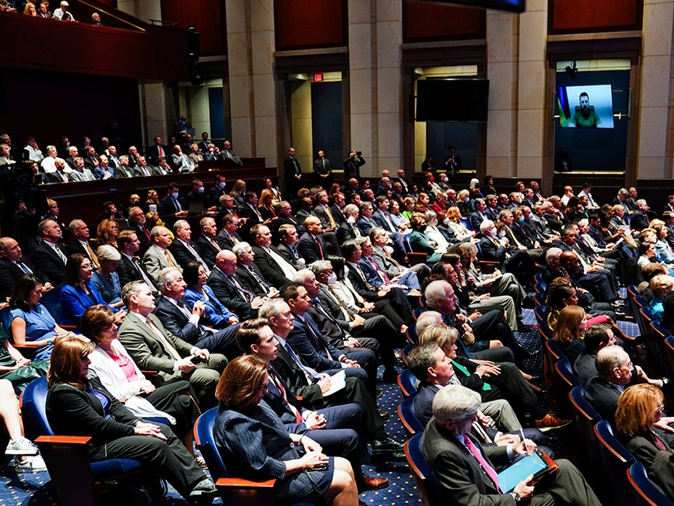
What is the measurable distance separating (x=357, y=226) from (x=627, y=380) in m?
5.79

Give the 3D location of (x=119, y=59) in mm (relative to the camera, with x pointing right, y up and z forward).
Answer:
(-4398, 3916, 13385)

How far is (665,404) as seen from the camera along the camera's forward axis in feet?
14.4

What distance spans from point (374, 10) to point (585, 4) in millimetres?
4509

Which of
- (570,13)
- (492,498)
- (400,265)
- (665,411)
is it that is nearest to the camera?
(492,498)

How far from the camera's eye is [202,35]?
53.1 ft

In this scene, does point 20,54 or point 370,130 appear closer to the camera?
point 20,54

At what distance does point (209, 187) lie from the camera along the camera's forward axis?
40.9 feet

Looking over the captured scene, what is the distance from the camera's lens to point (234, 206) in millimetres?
9391

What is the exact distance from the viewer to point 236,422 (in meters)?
2.78

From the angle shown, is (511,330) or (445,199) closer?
(511,330)

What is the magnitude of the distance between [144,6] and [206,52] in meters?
1.96

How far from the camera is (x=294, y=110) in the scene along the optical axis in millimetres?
18106

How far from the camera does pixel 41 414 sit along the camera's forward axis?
3.10 m

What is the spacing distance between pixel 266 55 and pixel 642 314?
12399 mm

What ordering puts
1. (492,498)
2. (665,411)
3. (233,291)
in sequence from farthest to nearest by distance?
1. (233,291)
2. (665,411)
3. (492,498)

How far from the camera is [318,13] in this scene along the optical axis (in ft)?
49.5

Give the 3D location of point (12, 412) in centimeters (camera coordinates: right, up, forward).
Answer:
(-180, -89, 371)

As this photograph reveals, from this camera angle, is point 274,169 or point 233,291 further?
point 274,169

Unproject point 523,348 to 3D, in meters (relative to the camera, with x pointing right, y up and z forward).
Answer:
(1.60, -0.82, 5.48)

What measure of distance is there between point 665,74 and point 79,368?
1293cm

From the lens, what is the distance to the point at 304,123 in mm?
18374

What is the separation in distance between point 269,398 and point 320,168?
1195cm
